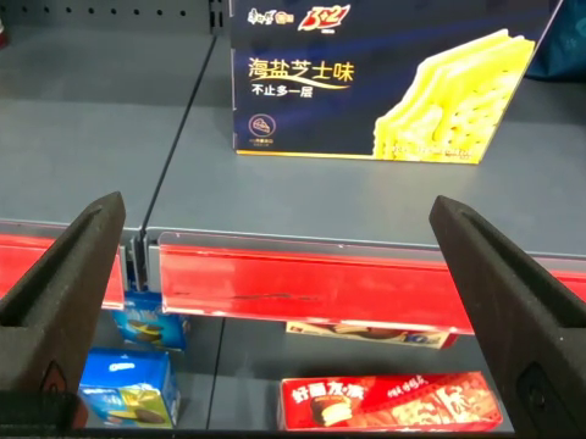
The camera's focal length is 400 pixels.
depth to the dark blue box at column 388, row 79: 237 millimeters.
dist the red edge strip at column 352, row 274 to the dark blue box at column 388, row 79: 115 millimeters.
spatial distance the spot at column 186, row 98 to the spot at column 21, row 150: 131 millimeters.
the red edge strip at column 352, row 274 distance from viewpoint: 220 millimeters.
